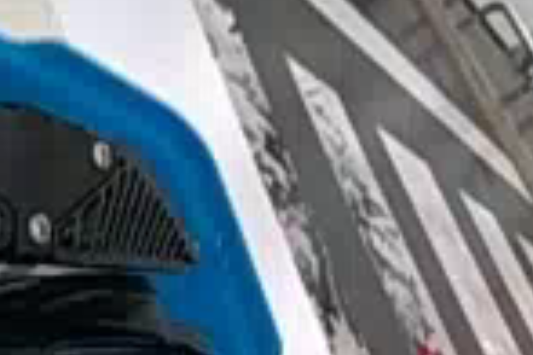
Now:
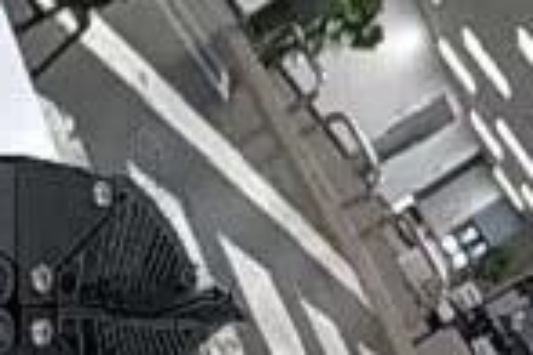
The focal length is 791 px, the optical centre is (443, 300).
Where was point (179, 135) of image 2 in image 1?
[336, 30]
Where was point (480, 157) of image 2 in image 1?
out of view
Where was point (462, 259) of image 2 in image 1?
out of view
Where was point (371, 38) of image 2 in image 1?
out of view
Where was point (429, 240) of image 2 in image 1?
out of view
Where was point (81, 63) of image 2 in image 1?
out of view
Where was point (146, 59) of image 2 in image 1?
out of view
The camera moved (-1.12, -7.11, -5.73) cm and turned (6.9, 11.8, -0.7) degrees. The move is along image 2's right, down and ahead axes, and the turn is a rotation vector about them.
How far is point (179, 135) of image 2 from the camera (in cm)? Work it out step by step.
In image 1: (336, 30)
Lens distortion: small
Corrected for the turn = (336, 30) rotated by (-6.9, -11.8, 0.7) degrees = (172, 120)
Shift in y = 120 − 135 = -15 px
Pixels from centre = 120 − 300 = -180 px
Depth = (focal length × move down − pixels from centre × move ahead) / shift = (791 × (-7.11) − (-180) × (-5.73)) / (-15) = (-5624.01 − 1031.4) / (-15) = -6655.41 / (-15) = 443.7 cm
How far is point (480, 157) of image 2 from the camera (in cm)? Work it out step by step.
In image 1: out of view, so can't triangulate
Estimated depth ≈ 773.3 cm
